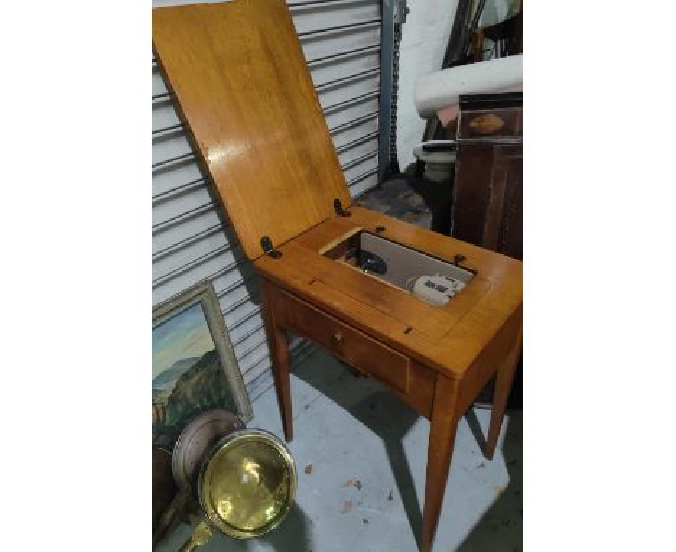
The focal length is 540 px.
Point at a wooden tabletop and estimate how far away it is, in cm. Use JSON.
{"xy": [397, 305], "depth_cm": 124.5}
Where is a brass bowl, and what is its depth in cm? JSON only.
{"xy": [247, 483], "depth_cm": 141.0}
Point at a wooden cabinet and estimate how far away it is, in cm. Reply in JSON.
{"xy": [491, 185], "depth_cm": 163.5}
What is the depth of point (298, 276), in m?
1.349
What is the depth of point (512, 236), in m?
1.672
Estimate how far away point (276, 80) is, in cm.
149.6
